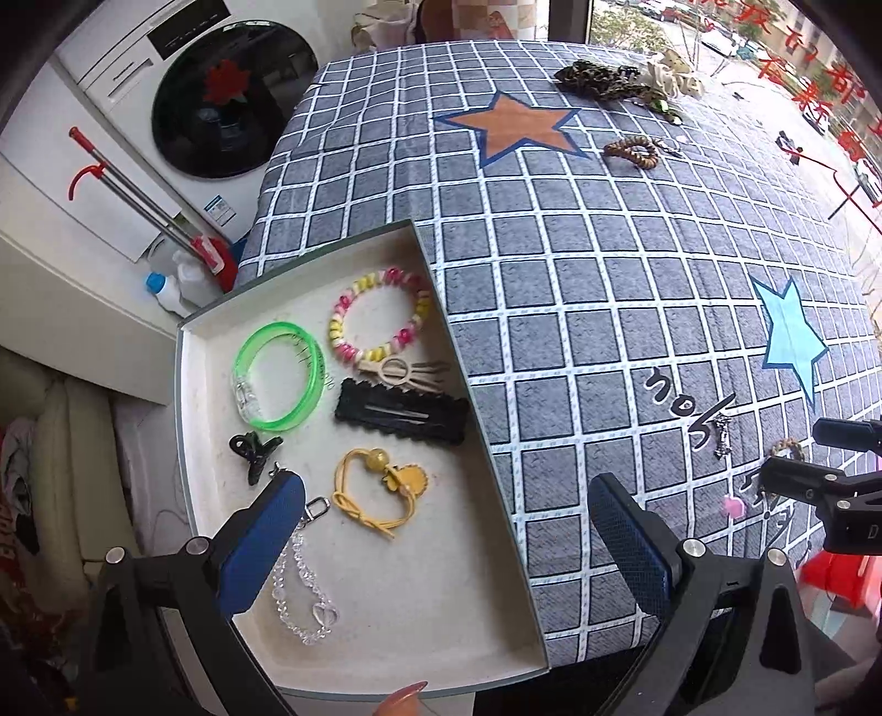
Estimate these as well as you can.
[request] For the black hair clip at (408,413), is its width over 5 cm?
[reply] No.
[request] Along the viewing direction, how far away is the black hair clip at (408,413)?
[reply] Its depth is about 20.4 cm.
